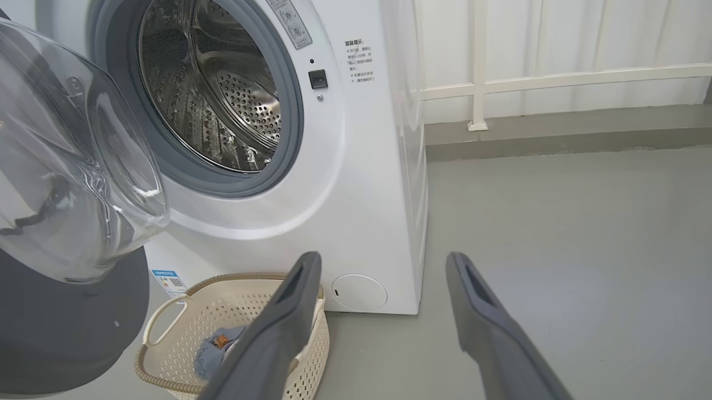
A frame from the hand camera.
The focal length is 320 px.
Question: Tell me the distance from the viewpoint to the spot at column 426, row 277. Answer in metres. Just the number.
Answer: 0.688

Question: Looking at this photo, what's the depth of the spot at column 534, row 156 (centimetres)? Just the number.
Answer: 107.2

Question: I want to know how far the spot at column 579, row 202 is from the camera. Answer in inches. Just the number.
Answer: 32.0

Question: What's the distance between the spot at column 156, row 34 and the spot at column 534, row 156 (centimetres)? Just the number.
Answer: 109.1

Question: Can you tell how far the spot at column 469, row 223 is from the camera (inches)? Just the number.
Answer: 32.5

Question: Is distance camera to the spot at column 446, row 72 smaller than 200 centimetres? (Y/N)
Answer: Y.

